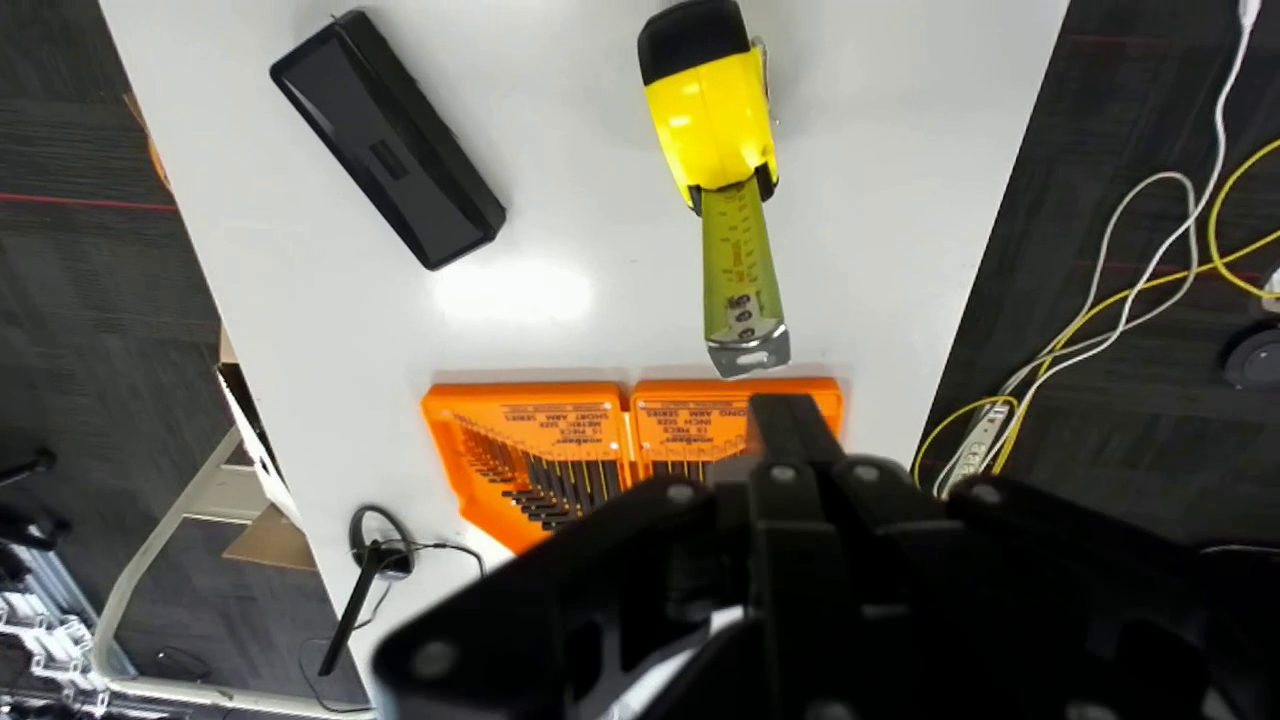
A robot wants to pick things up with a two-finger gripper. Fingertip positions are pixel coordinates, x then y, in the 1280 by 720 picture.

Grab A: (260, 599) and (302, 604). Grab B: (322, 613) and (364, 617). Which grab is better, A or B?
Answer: B

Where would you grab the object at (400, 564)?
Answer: [[325, 620], [367, 625]]

